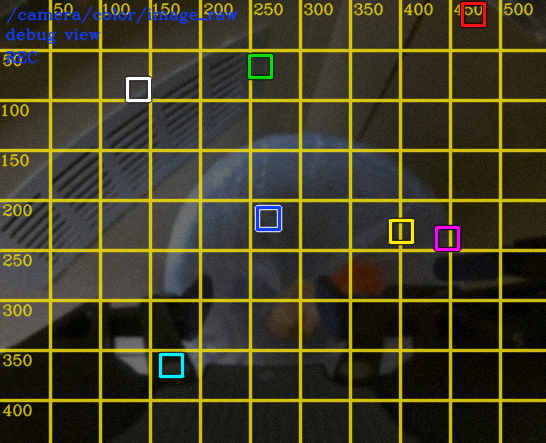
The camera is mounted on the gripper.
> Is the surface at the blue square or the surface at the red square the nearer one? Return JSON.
{"value": "surface at the red square"}
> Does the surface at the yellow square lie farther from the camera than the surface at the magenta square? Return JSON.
{"value": true}
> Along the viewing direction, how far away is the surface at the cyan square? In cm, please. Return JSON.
{"value_cm": 6.3}
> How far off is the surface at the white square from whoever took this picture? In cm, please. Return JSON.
{"value_cm": 13.3}
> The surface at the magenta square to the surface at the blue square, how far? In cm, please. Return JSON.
{"value_cm": 17.8}
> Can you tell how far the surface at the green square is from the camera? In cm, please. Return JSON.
{"value_cm": 20.6}
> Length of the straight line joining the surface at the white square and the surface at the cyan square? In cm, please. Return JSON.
{"value_cm": 12.9}
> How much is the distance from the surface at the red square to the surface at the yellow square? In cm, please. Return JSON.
{"value_cm": 20.8}
